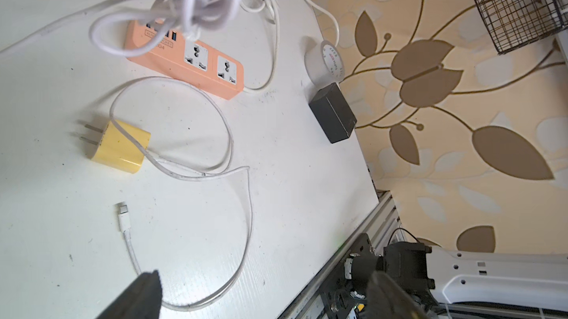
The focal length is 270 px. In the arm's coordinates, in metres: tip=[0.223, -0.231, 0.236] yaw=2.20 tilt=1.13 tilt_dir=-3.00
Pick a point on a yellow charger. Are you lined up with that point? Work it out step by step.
Yellow charger: at (119, 146)
Where the gripper would land, going straight down: (91, 280)
Error right in the image ≈ -0.011 m, after correcting for the viewing angle (in raw pixels, the point is right of the landing spot)
Error up in the image ≈ 0.109 m
Image right, in the arm's axes = (cos(yaw), sin(yaw)) = (cos(2.20), sin(2.20)) = (-0.589, 0.808)
Image up, in the arm's axes = (-sin(yaw), cos(yaw)) = (-0.808, -0.589)
Move = error right * image right + error up * image up = -0.011 * (-0.589, 0.808) + 0.109 * (-0.808, -0.589) = (-0.082, -0.073) m
New position = tip + move = (0.223, -0.231) + (-0.082, -0.073) = (0.141, -0.304) m
Distance to move = sqrt((-0.082)^2 + (-0.073)^2) = 0.110 m
Lined up (within 0.02 m)? 0.110 >= 0.02, so no
